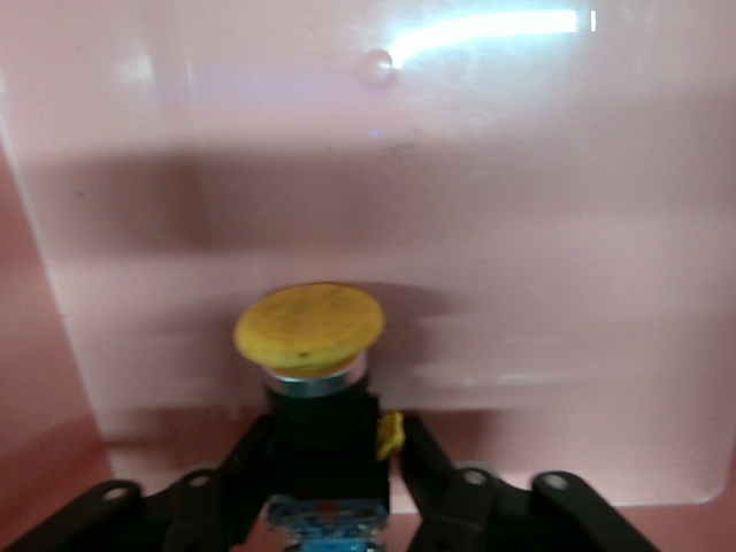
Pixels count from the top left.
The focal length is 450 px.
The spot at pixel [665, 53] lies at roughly 11.3 cm from the camera.
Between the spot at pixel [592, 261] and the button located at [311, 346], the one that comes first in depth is the button located at [311, 346].
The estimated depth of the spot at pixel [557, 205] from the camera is 12.7 cm.
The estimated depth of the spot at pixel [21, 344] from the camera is 13.2 cm.
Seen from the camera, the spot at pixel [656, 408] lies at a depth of 14.6 cm.
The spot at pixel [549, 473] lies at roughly 11.2 cm from the camera.
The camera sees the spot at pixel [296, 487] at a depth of 12.2 cm.
